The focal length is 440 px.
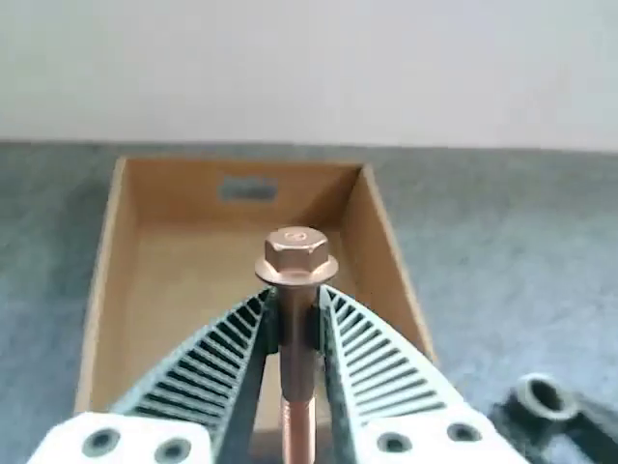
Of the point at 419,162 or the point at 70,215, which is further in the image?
the point at 419,162

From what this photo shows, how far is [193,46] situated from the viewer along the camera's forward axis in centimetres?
36.0

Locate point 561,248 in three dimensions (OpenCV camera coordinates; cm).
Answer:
(25.6, 2.2, 43.4)

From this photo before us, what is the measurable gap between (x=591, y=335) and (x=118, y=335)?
0.371 m

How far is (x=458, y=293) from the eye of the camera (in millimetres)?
362

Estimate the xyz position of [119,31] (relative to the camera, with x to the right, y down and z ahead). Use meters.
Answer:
(-0.141, -0.151, 0.339)

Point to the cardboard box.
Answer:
[104,289]

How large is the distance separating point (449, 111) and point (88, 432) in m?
0.466

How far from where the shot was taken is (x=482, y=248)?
405 millimetres

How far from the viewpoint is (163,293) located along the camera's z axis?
302 millimetres

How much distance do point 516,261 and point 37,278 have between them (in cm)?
39.1

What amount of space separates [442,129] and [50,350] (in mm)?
418

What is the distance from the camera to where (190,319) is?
29.4cm

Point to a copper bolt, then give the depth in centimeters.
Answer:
(294, 281), 10.3 centimeters

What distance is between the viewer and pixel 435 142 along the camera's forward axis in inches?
19.53

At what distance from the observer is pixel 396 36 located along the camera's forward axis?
38.9 centimetres

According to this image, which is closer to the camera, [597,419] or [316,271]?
[316,271]

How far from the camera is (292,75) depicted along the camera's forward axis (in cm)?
40.1
